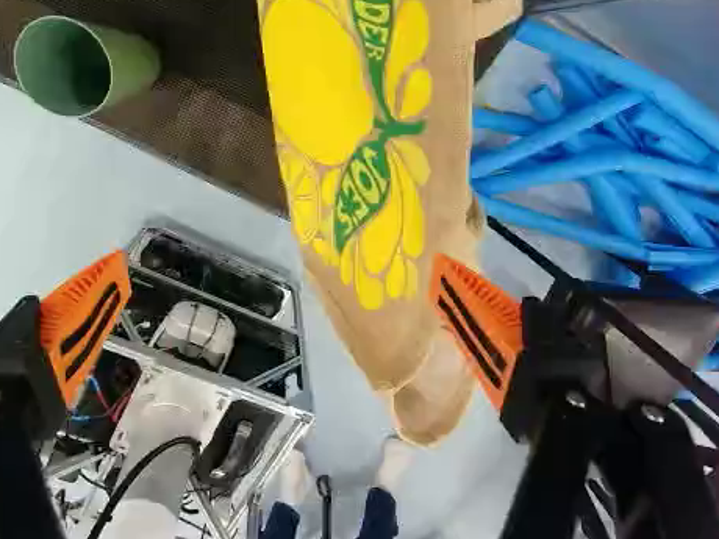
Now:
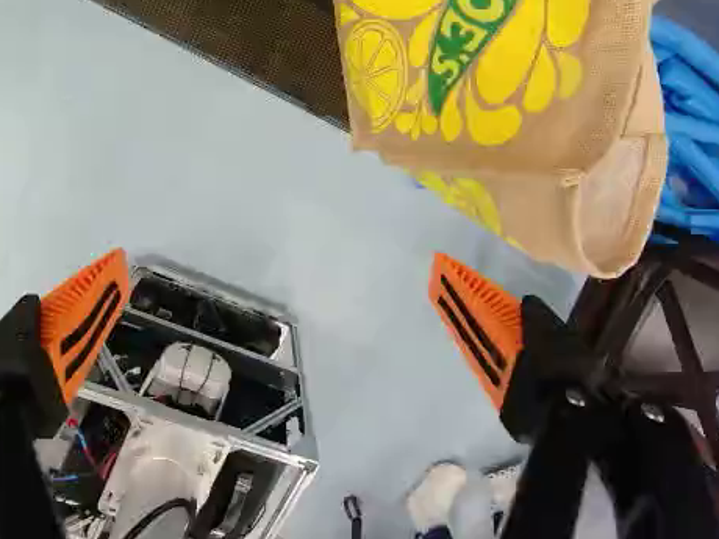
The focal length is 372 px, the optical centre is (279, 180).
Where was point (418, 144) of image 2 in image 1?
[327, 270]
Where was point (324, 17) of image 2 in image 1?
[262, 122]
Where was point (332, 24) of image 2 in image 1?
[272, 129]
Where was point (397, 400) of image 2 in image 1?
[368, 396]
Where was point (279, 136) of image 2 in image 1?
hidden
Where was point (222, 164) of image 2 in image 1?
[205, 184]
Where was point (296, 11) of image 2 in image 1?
[239, 118]
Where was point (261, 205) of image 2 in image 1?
[242, 222]
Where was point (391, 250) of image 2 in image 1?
hidden
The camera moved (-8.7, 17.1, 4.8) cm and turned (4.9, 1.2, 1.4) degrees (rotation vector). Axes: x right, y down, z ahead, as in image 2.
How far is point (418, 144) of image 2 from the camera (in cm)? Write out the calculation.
Same point in image 1: (327, 270)
Lens distortion: small
With the camera's turn undone = (327, 270) rotated by (-4.9, -1.2, -1.4) degrees = (323, 303)
Disparity in y = 303 − 144 = 159 px
Pixels from centre = 303 − 180 = 123 px
Depth = (focal length × move down − pixels from centre × move ahead) ÷ disparity = (372 × 17.1 − 123 × 4.8) ÷ 159 = (6361.2 − 590.4) ÷ 159 = 5770.8 ÷ 159 = 36.3 cm
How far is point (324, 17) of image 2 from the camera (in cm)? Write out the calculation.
Same point in image 1: (262, 122)
Lens distortion: small
With the camera's turn undone = (262, 122) rotated by (-4.9, -1.2, -1.4) degrees = (253, 155)
Disparity in y = 155 − 17 = 138 px
Pixels from centre = 155 − 180 = -25 px
Depth = (focal length × move down − pixels from centre × move ahead) ÷ disparity = (372 × 17.1 − (-25) × 4.8) ÷ 138 = (6361.2 − (-120)) ÷ 138 = 6481.2 ÷ 138 = 47.0 cm
